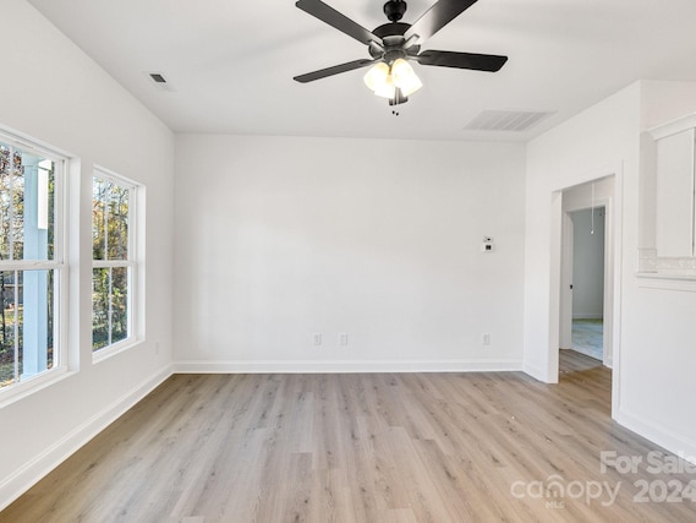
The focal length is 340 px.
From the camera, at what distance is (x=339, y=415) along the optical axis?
114 inches

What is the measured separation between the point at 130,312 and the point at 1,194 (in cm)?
166

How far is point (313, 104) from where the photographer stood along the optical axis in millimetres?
3168

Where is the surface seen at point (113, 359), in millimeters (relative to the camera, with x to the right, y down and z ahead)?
(-1955, 814, 2778)

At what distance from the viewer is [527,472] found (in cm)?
220

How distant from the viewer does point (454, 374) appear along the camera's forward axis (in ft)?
13.4

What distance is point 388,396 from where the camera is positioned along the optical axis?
3367 millimetres

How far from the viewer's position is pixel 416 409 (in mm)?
3070

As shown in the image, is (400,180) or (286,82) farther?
(400,180)

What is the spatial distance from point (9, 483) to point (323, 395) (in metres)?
2.23

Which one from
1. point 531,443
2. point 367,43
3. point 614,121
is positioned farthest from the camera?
point 614,121

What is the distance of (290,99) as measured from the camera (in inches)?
121

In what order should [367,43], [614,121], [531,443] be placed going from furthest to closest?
[614,121] > [531,443] > [367,43]

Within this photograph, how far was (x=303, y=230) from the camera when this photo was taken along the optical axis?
4.05 metres

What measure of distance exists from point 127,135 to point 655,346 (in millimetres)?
4605

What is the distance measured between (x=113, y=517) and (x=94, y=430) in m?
1.04

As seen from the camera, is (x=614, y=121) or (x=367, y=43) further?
(x=614, y=121)

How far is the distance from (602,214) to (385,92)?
8112mm

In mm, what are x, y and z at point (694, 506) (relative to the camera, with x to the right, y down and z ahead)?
(1899, 1345, 1961)

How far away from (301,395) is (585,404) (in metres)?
2.66

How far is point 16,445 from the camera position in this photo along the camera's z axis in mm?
1820

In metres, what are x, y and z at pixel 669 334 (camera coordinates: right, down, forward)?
(2.31, 0.53, 2.56)

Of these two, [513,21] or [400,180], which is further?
[400,180]
